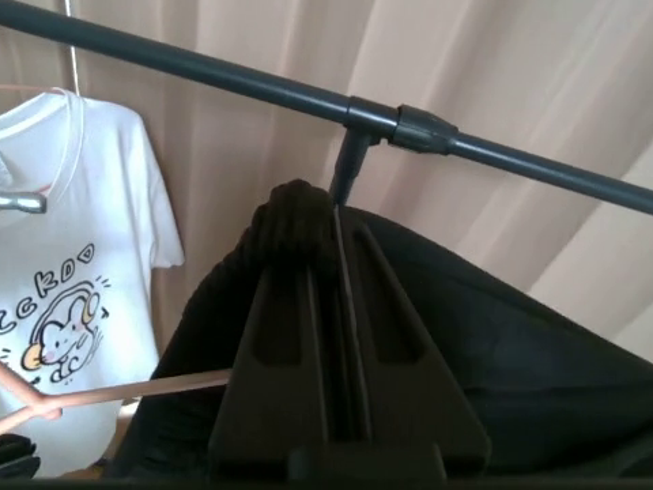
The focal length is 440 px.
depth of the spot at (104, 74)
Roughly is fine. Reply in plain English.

The spot at (104, 74) has a depth from the camera of 60 cm.

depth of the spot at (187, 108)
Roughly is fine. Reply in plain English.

The spot at (187, 108) has a depth from the camera of 62 cm.

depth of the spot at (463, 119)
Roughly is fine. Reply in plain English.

The spot at (463, 119) has a depth from the camera of 61 cm.

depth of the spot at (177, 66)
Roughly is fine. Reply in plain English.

The spot at (177, 66) has a depth from the camera of 35 cm.

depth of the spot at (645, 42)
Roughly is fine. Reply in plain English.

The spot at (645, 42) has a depth from the camera of 52 cm.

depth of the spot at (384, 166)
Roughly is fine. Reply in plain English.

The spot at (384, 166) has a depth from the camera of 69 cm.

